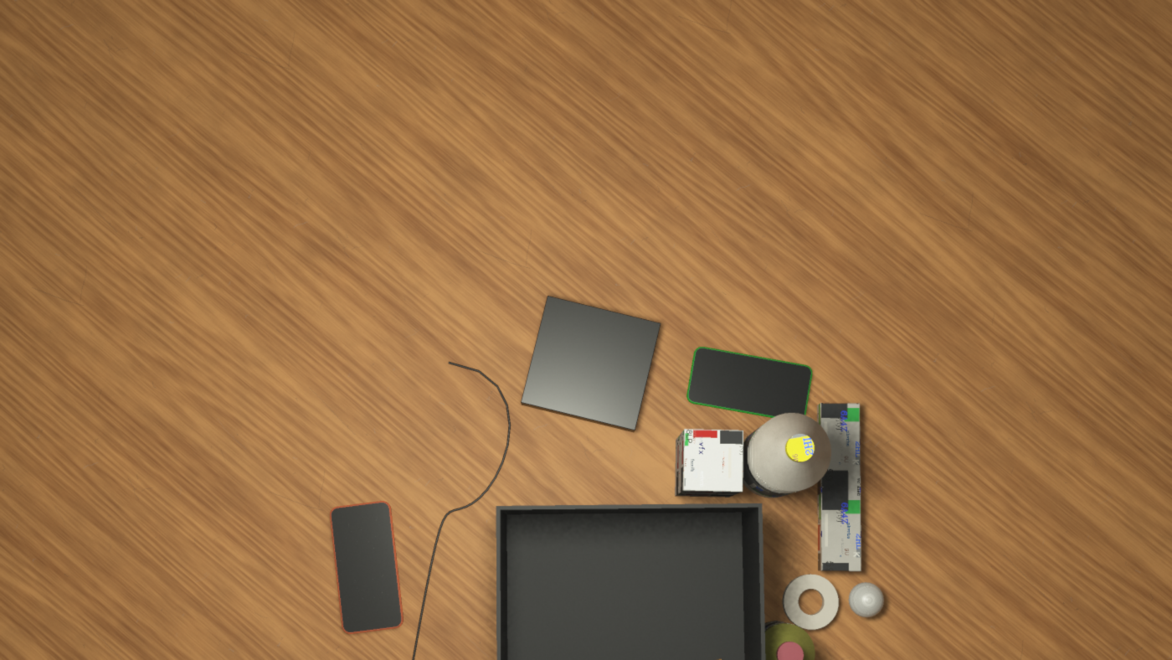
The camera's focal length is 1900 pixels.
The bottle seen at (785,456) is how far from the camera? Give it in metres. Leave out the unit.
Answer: 2.09
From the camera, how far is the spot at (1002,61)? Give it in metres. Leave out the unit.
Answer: 2.44
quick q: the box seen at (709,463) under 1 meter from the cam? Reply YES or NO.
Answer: NO
